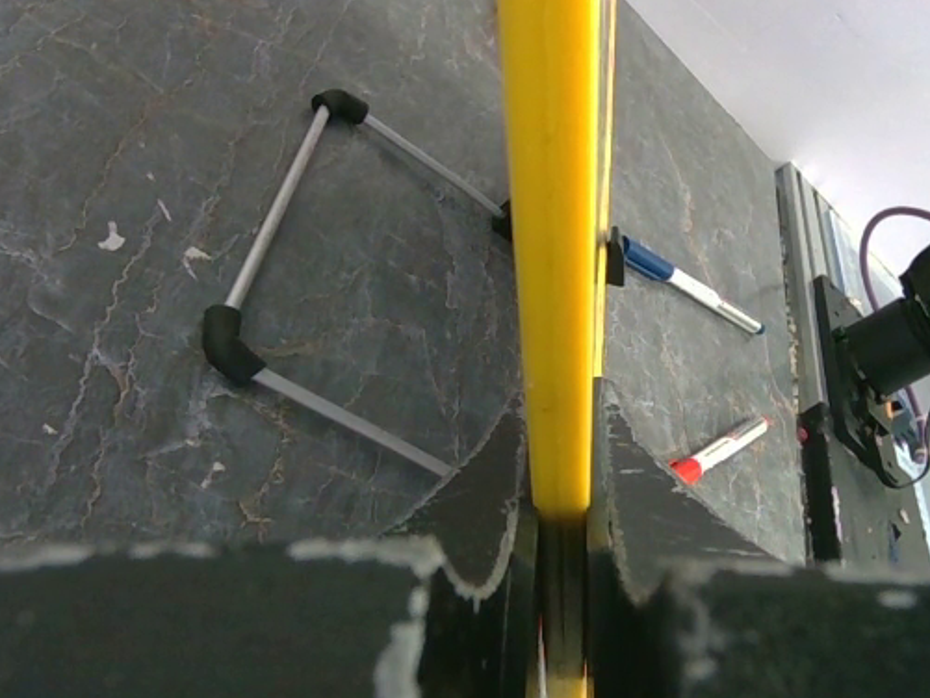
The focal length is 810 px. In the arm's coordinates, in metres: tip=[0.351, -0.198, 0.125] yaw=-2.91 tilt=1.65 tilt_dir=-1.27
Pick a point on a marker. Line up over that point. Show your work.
Marker: pixel (648, 264)
Where the gripper would land: (277, 607)
Gap right in the picture ≈ 0.164 m
Gap up in the picture ≈ 0.257 m
Picture right, in the arm's axes = (cos(yaw), sin(yaw)) = (cos(-2.91), sin(-2.91)) = (-0.973, -0.230)
Picture up, in the arm's axes = (-sin(yaw), cos(yaw)) = (0.230, -0.973)
Move = gap right * picture right + gap up * picture up = 0.164 * (-0.973, -0.230) + 0.257 * (0.230, -0.973) = (-0.100, -0.288) m
Goal = tip + move = (0.351, -0.198) + (-0.100, -0.288) = (0.251, -0.486) m
Distance to move = sqrt((-0.100)^2 + (-0.288)^2) = 0.305 m
Lined up already (within 0.02 m)? 0.305 >= 0.02, so no
